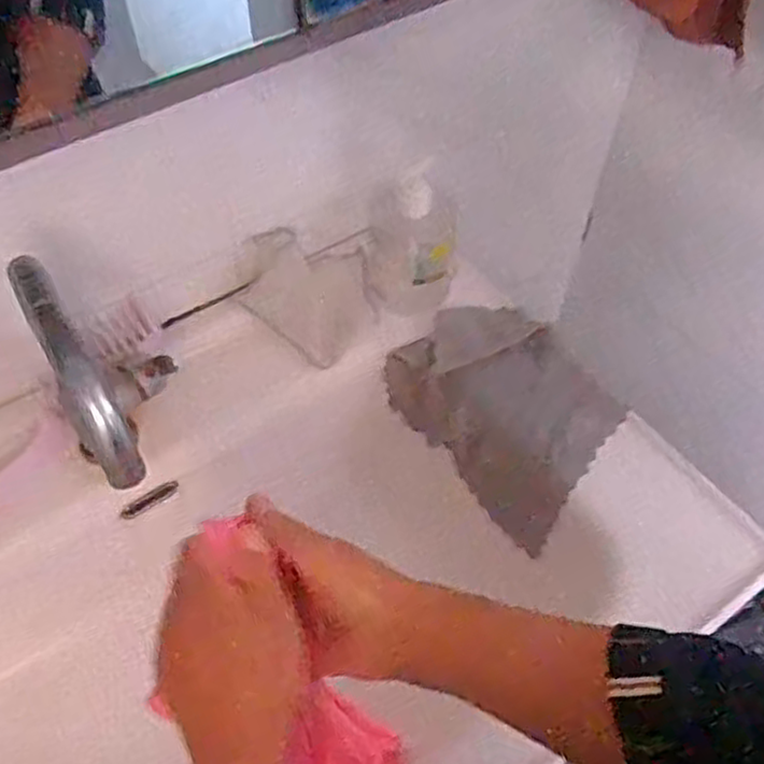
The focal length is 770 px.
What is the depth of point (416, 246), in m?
0.70
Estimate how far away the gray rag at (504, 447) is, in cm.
73.3
